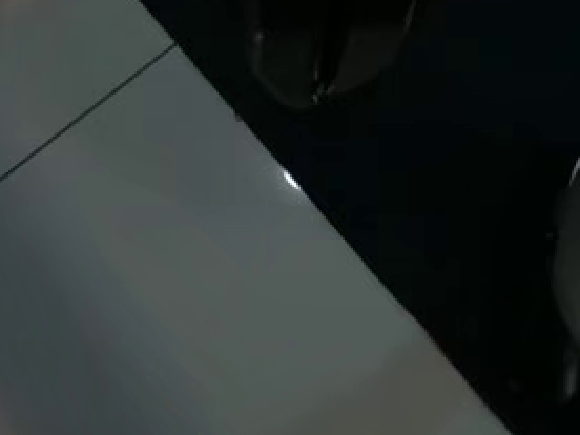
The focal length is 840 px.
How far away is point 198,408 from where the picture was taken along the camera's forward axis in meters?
0.65

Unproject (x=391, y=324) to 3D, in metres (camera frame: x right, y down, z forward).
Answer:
(0.077, 0.081, 0.645)

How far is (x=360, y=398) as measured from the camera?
638 mm

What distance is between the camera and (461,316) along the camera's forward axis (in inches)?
24.96

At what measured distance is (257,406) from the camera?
2.123 feet

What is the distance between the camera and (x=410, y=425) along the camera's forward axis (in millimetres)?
627

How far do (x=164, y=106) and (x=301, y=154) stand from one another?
0.451ft

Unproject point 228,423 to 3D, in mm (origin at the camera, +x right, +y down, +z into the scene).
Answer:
(-48, 158, 647)

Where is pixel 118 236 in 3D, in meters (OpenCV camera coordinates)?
(-0.145, 0.015, 0.702)

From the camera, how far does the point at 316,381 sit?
2.121ft

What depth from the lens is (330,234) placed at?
66.8cm

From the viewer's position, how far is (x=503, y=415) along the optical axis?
61.5cm

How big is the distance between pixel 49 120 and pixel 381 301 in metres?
0.34

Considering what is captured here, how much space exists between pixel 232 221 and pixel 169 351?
0.12 m

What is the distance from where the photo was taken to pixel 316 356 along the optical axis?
0.65 meters

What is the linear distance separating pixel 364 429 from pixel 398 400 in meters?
0.03

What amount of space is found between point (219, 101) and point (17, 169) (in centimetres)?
19.2
